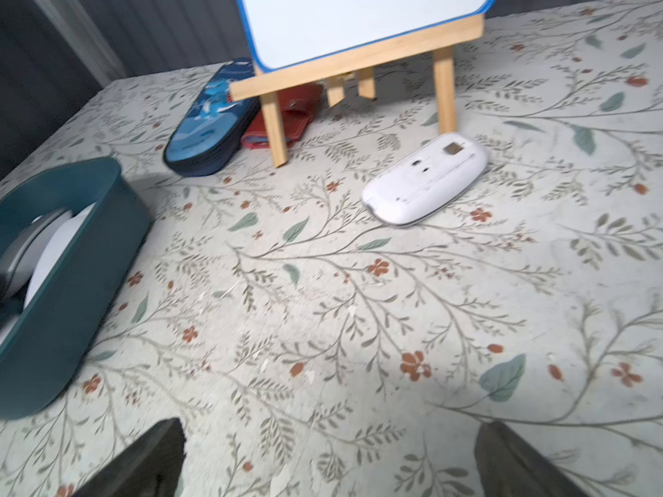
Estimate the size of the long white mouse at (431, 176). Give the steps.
Physical span ≈ 10.7 cm
Edges: (372, 214), (481, 145)
Apparent span = √((481 − 372)² + (214 − 145)²) = 129 px
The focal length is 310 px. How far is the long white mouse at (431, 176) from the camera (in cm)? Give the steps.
Depth = focal length × physical span / apparent span = 310 × 10.7 / 129 = 25.7 cm
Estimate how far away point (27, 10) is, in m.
0.600
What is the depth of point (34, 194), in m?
0.357
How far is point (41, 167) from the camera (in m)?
0.546
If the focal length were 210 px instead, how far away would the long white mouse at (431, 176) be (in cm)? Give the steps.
Depth = focal length × physical span / apparent span = 210 × 10.7 / 129 = 17.4 cm
